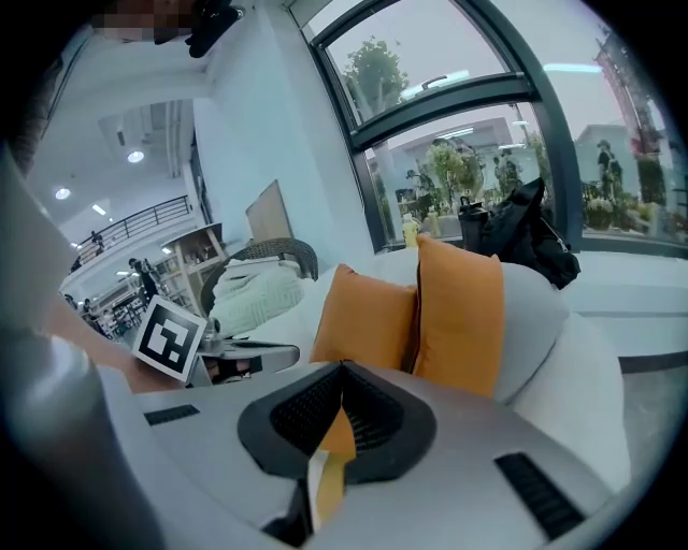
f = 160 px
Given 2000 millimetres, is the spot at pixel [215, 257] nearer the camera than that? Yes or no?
Yes

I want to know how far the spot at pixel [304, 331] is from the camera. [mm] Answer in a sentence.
The z-distance from the camera to the spot at pixel [304, 331] is 384 millimetres.

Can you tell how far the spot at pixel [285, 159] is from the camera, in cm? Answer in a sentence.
The estimated depth of the spot at pixel [285, 159] from the camera is 67.7 centimetres.

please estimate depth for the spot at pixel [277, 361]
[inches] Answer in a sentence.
The camera is separated from the spot at pixel [277, 361] by 7.2 inches.

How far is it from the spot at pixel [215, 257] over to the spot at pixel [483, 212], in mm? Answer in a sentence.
The vector from the spot at pixel [215, 257] to the spot at pixel [483, 212] has a length of 1819 millimetres.

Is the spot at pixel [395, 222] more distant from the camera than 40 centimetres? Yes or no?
Yes

